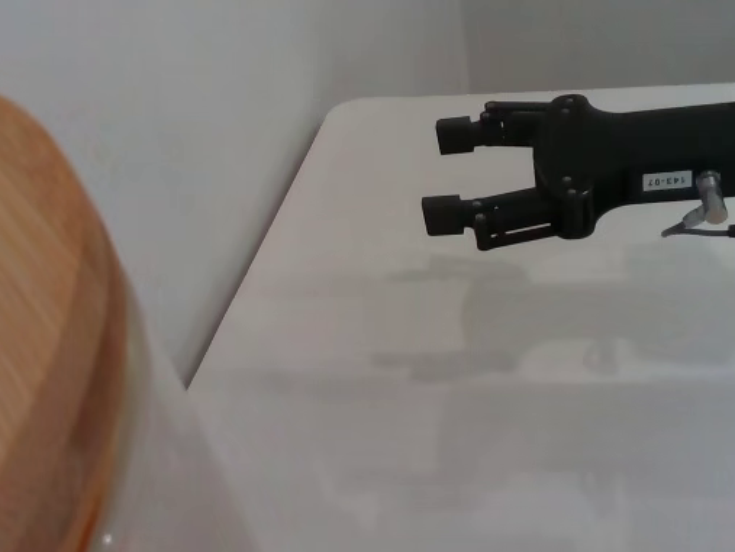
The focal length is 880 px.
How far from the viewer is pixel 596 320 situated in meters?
0.50

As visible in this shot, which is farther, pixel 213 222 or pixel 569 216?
pixel 213 222

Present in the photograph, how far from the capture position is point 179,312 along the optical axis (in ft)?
1.75

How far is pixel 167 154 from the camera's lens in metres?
0.51

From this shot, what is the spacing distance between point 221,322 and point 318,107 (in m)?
0.24

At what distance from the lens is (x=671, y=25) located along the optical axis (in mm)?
1072

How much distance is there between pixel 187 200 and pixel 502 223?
233mm

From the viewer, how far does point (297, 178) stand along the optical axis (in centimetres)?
66.3

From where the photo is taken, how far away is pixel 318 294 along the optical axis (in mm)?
562

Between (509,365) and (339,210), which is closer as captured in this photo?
(509,365)

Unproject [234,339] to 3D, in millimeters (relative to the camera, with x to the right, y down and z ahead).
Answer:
(-82, 39, 545)

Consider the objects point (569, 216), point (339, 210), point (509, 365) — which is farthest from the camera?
point (339, 210)

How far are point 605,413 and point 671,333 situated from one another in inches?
2.67

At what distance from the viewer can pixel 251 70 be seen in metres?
0.60

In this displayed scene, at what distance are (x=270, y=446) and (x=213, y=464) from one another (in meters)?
0.03

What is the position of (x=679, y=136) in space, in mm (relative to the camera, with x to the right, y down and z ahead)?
(133, -60, 376)

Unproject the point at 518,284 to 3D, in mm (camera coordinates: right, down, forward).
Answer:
(92, 5, 536)

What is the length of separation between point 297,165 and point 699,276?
0.32 m

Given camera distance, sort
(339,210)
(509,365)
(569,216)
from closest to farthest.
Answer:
(569,216)
(509,365)
(339,210)

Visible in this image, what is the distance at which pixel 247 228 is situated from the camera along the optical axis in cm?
61.0

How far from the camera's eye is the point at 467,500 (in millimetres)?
429

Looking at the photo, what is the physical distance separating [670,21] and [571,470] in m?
0.80

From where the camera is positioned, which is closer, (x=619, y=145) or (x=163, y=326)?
(x=619, y=145)
